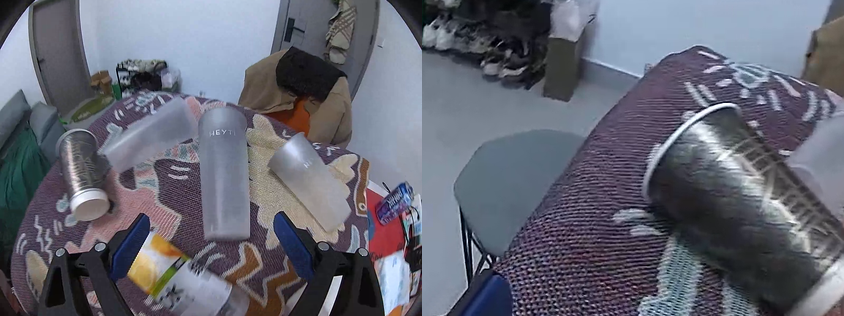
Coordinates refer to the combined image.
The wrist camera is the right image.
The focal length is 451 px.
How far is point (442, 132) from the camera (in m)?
1.449
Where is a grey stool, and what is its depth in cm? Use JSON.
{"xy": [515, 182], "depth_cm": 79.2}
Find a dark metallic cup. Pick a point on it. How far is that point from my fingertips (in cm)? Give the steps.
Where the fingertips would meet: at (689, 263), depth ≈ 13.1 cm
Dark metallic cup: at (752, 214), depth ≈ 25.4 cm
Forward = object depth − fingertip depth = 25.4 − 13.1 = 12.3 cm
Right of the fingertips ≈ 3.6 cm
Down from the fingertips ≈ 0.5 cm
Distance = √(forward² + right² + down²) = √(12.3² + 3.6² + 0.5²) = 12.8 cm
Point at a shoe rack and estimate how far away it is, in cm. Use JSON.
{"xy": [493, 6], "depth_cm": 166.5}
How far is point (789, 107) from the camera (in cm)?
46.6
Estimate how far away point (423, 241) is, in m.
1.080
